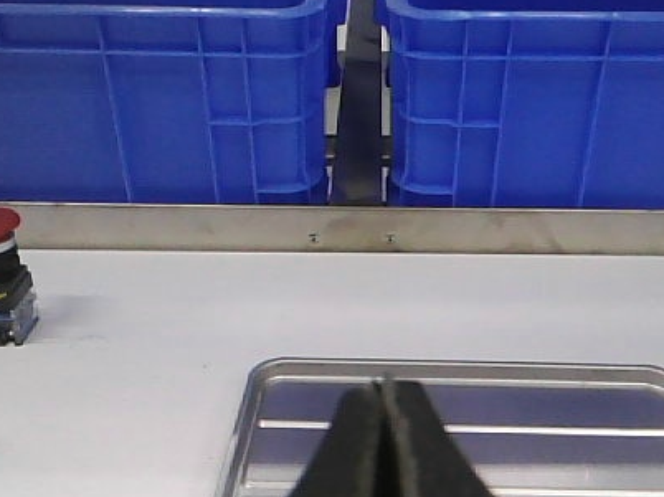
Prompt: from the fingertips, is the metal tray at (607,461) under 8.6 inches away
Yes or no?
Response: no

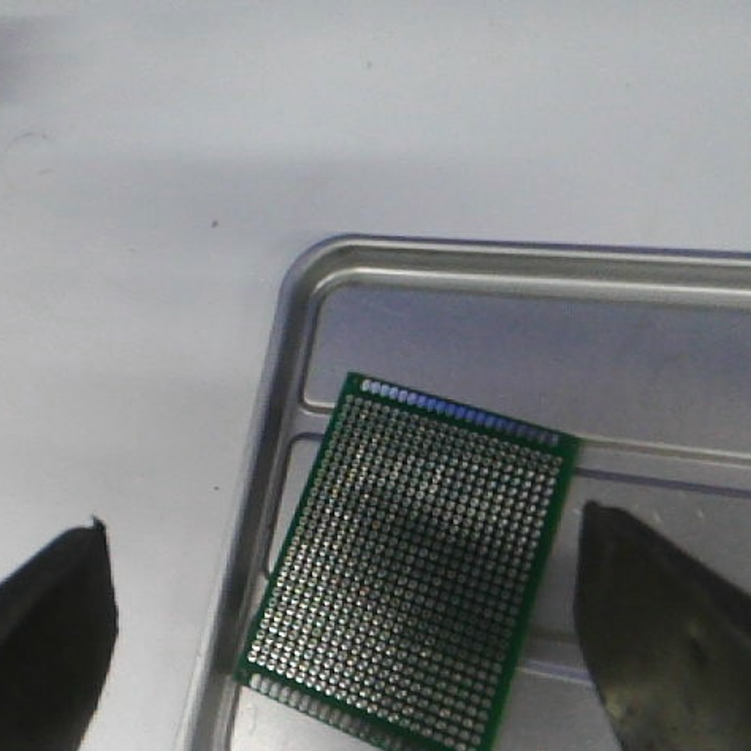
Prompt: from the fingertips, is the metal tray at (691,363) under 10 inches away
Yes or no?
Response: yes

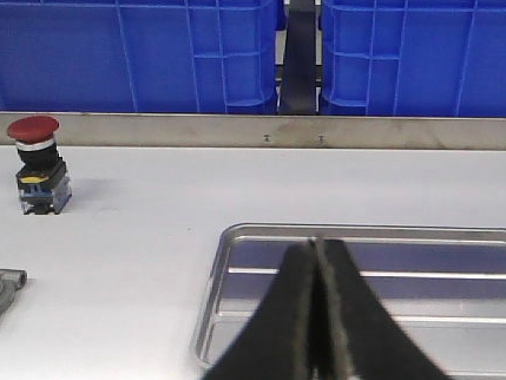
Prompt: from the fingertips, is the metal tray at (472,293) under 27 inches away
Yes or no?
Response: yes

